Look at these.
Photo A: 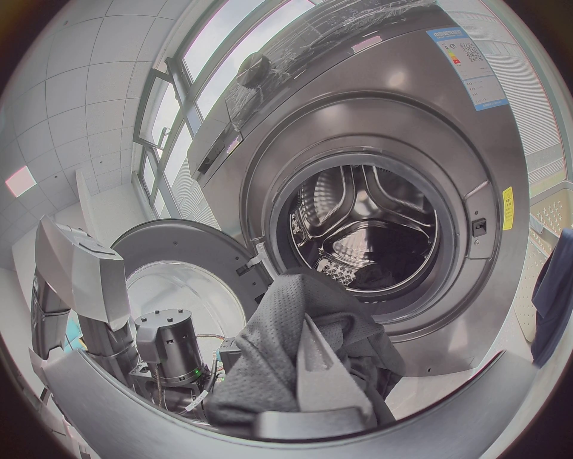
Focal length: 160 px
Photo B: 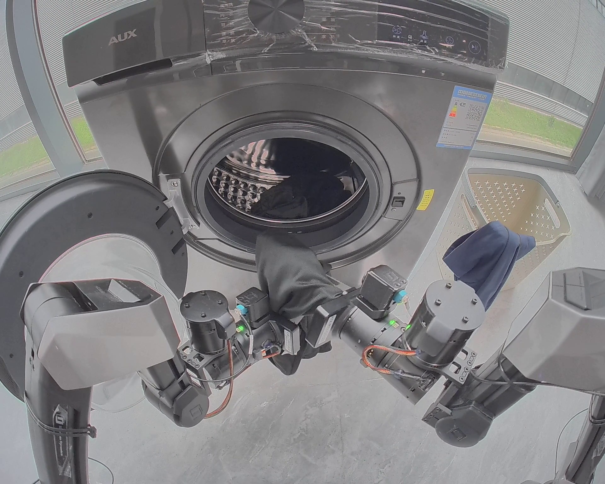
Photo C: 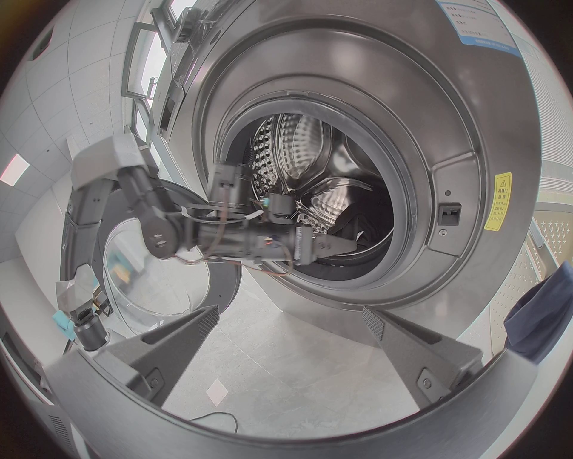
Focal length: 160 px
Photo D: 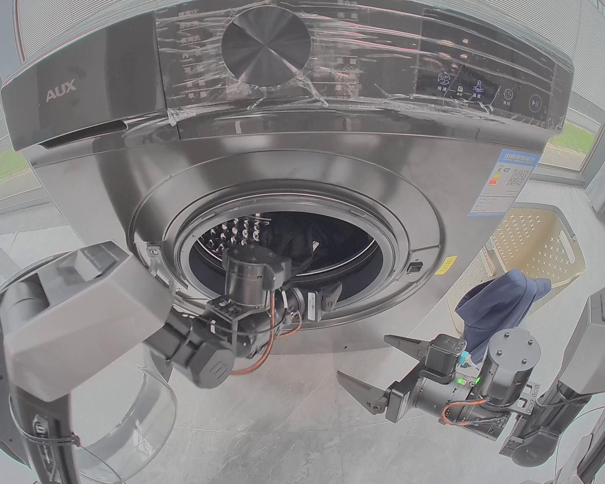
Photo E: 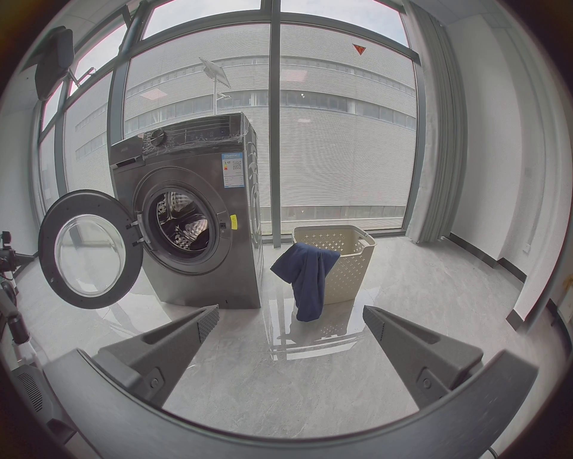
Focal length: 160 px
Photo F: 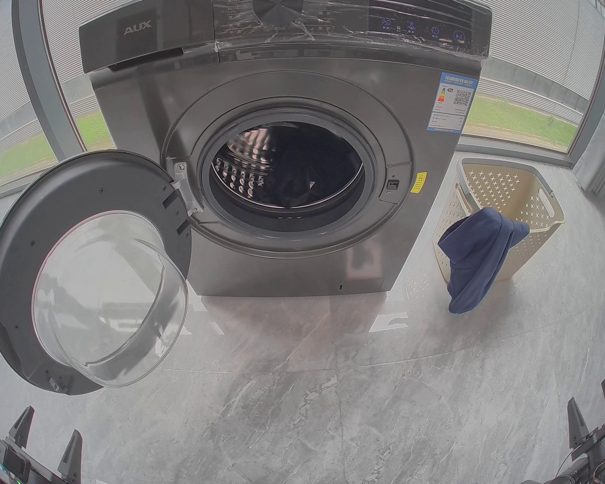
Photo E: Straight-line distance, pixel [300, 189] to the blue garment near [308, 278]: 87 centimeters.
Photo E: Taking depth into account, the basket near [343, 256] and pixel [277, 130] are 91 centimeters apart.
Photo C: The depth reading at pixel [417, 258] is 14 centimeters.
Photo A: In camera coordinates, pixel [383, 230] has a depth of 44 centimeters.
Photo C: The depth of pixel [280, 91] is 12 centimeters.
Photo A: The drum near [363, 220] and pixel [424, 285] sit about 29 centimeters from each other.
